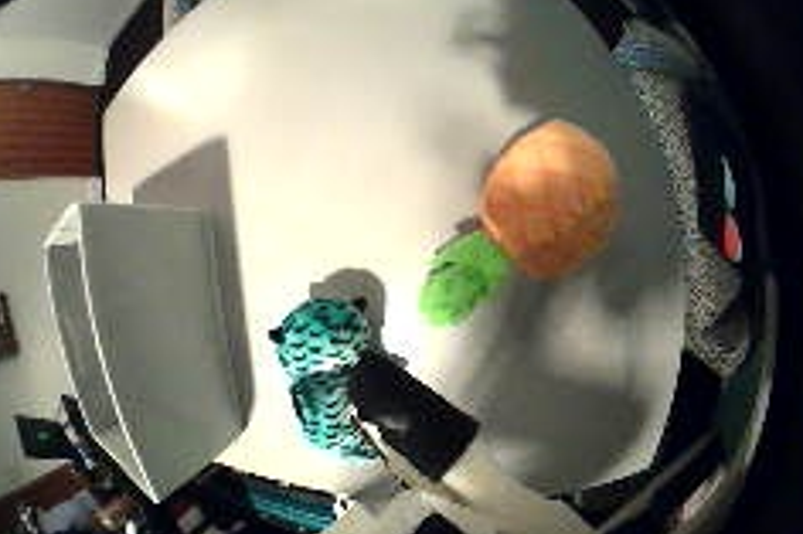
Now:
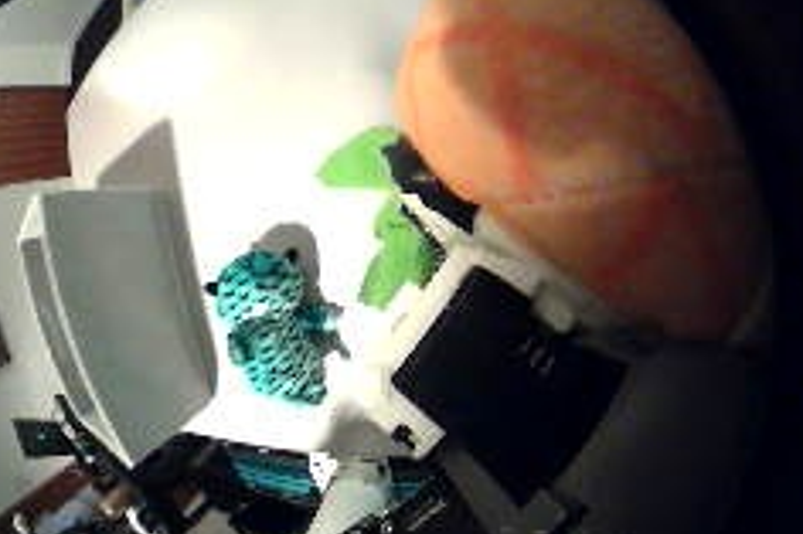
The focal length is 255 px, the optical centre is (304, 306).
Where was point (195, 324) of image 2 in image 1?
[234, 354]
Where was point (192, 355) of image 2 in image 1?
[228, 387]
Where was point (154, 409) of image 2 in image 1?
[185, 444]
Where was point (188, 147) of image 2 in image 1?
[247, 171]
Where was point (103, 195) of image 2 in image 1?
[147, 210]
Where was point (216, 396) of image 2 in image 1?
[247, 429]
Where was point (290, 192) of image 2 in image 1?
[362, 235]
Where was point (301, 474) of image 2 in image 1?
[322, 512]
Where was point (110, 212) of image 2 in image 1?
[154, 229]
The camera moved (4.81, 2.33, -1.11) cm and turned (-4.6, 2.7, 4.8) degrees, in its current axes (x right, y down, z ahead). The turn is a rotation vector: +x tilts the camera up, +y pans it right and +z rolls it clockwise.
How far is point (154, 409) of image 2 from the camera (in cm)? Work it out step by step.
In image 1: (185, 444)
Lens distortion: too large to triangulate
Depth ≈ 28.0 cm
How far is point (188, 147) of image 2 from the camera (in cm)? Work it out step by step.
In image 1: (247, 171)
Lens distortion: too large to triangulate
Depth ≈ 26.1 cm
